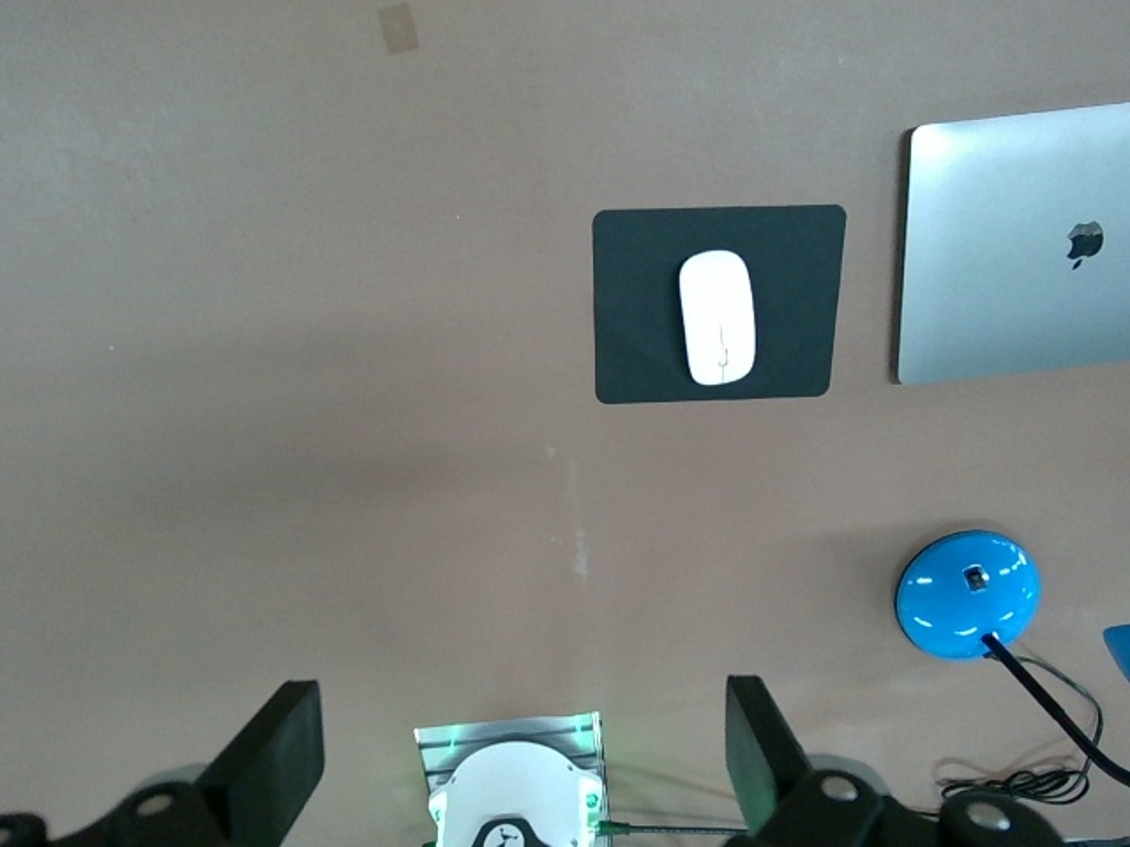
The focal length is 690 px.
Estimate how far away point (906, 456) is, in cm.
63.1
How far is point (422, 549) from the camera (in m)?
0.641
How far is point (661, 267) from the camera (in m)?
0.561
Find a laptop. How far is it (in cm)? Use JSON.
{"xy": [1017, 202], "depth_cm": 55.1}
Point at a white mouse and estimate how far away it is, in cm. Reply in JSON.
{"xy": [715, 292], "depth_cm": 55.1}
